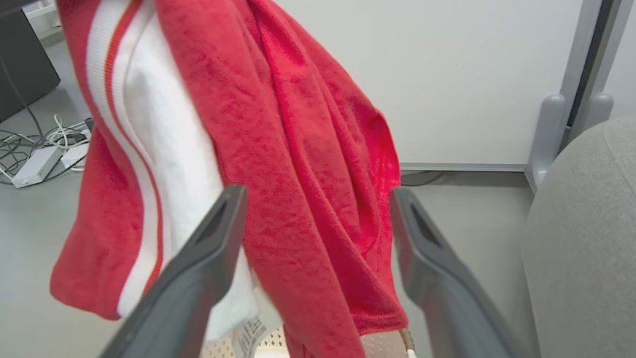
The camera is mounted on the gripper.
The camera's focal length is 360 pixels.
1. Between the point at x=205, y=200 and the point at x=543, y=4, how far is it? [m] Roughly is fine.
0.67 m
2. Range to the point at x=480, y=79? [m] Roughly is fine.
0.66 m
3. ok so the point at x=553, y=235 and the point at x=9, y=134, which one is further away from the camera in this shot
The point at x=9, y=134
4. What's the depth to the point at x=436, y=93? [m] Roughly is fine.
0.70 m
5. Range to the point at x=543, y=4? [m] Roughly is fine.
0.56 m
